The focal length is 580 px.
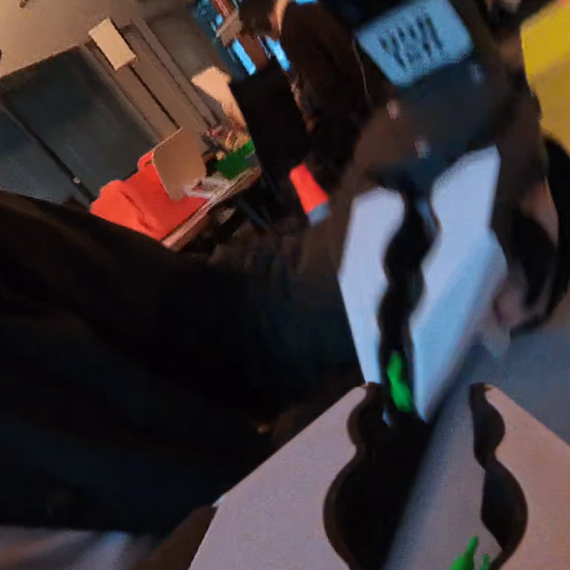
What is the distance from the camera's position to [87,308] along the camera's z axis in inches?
17.35

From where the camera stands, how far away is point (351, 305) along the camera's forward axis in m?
0.218

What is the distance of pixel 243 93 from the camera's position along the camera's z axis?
2551mm

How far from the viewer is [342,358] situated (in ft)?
1.369

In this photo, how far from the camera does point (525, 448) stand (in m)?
0.095

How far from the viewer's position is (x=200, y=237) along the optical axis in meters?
3.156

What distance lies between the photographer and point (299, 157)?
2.864 meters

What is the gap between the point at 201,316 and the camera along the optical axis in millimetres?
477

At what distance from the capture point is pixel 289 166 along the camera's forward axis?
278.4 centimetres
